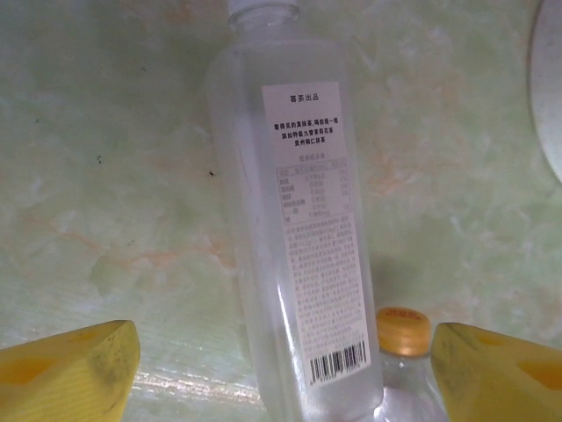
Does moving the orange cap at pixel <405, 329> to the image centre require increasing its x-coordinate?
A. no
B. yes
A
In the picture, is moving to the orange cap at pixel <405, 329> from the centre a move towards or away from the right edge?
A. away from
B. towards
B
